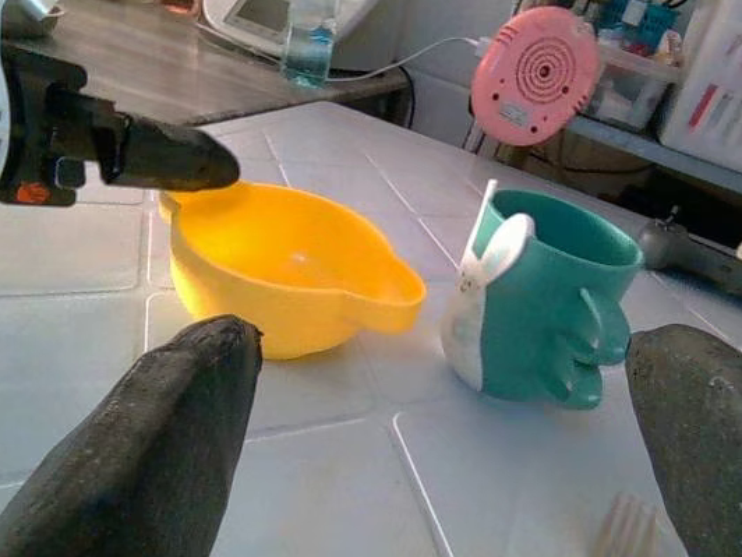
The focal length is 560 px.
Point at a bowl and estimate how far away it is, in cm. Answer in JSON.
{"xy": [283, 264], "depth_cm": 32.3}
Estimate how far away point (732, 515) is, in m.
0.072
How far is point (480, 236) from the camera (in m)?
0.270
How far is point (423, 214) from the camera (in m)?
0.506
